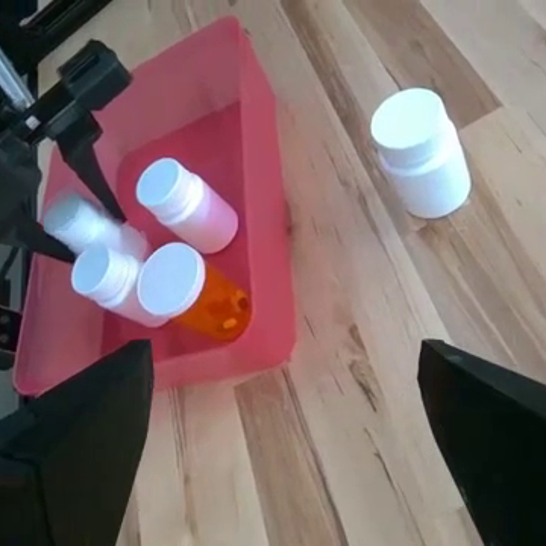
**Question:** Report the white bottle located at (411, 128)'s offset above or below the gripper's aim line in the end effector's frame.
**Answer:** 38 mm up

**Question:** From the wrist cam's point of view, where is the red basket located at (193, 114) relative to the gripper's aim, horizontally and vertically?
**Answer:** 58 mm left and 35 mm up

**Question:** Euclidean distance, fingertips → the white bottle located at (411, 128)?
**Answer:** 170 mm

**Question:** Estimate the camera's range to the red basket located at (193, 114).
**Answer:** 431 mm

